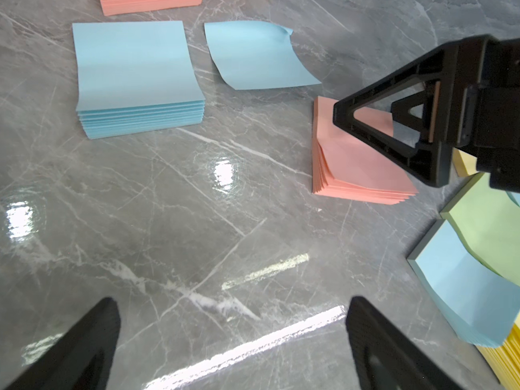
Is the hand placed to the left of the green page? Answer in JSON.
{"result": true}
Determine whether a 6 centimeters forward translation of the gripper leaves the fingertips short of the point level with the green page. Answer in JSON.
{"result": true}
